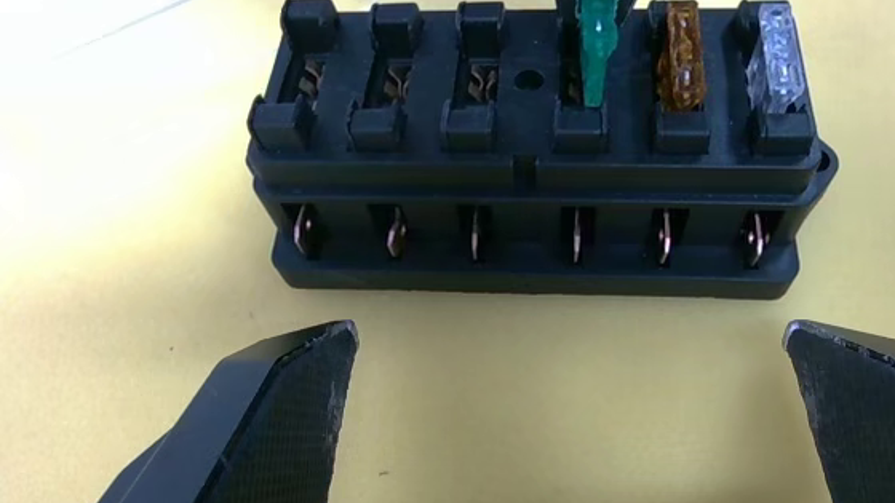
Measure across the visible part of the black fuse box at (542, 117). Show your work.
Physical size ≈ 5.0 cm
Edge pixels: (541, 291), (543, 10)
Size in the image = √((543 - 541)² + (291 - 10)²) = 281 px
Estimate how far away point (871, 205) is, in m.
0.121
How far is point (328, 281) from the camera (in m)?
0.117
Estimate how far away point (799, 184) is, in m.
0.097
